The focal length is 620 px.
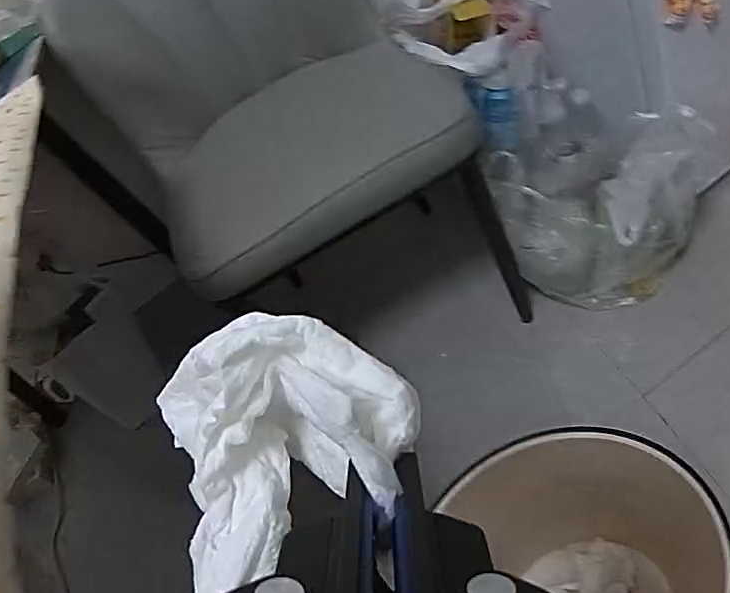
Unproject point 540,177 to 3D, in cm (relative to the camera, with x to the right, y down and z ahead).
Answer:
(27.7, -19.0, 93.6)

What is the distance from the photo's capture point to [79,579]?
3.585 ft

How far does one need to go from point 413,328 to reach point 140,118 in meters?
0.61

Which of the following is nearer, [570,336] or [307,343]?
[307,343]

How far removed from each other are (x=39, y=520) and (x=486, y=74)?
134.4cm

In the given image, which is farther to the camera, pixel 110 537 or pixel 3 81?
pixel 110 537

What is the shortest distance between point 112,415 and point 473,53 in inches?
40.58

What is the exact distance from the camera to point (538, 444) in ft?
1.48

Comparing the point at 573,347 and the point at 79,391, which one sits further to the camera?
the point at 79,391

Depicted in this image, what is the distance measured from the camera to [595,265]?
921 millimetres

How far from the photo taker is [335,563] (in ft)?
0.28

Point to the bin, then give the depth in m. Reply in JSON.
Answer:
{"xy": [586, 530], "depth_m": 0.576}

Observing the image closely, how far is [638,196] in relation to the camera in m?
0.81

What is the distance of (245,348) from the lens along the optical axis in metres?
0.15

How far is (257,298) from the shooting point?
4.407ft

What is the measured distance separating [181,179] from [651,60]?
744 mm

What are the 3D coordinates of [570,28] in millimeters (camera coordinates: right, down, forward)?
(352, -465, 949)

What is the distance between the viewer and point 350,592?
3.11 inches
